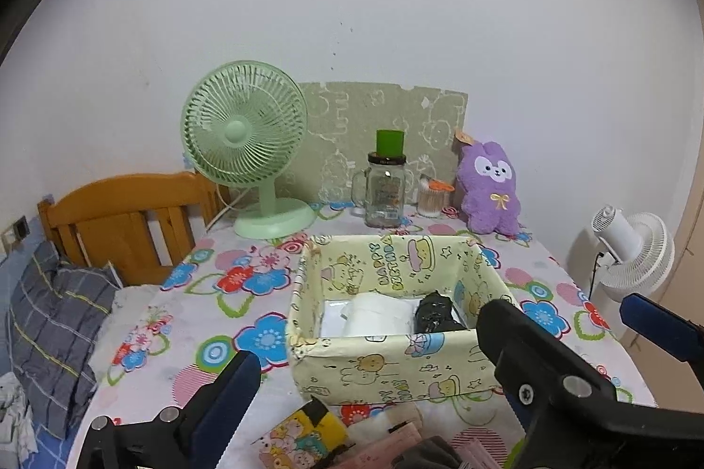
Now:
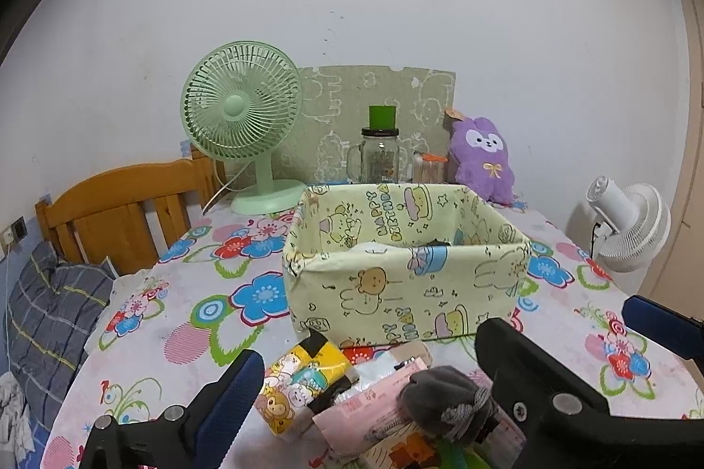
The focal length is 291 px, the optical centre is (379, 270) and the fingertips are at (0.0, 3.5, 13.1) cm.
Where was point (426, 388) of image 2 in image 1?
[412, 467]
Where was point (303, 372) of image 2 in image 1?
[306, 439]
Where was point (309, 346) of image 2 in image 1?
[311, 413]
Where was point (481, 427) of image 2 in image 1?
out of view
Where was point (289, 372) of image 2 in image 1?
[294, 437]
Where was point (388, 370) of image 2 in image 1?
[382, 434]
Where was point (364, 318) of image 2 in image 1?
[362, 387]
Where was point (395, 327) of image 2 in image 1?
[390, 392]
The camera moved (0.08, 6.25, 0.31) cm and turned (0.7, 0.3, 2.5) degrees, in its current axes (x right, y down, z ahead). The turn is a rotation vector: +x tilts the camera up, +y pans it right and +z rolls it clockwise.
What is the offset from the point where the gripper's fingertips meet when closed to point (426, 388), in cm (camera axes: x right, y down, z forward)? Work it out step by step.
In image 1: (412, 467)
Lens distortion: too large to triangulate
Depth ≈ 15.4 cm
Right of the camera ≈ 2.6 cm
Down from the camera ≈ 6.7 cm
From the fingertips = (right, down, depth) - fingertips = (2.6, 6.7, 15.4) - (0.0, 3.5, 13.1) = (2.6, 3.2, 2.3) cm
Would closing now pinch that exact spot? no
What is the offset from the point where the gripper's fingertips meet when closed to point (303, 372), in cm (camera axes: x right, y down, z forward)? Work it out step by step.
In image 1: (306, 439)
Lens distortion: too large to triangulate
Depth ≈ 17.9 cm
Right of the camera ≈ -5.0 cm
Down from the camera ≈ 6.7 cm
From the fingertips = (right, down, depth) - fingertips = (-5.0, 6.7, 17.9) - (0.0, 3.5, 13.1) = (-5.0, 3.2, 4.8) cm
Would closing now pinch that exact spot? no
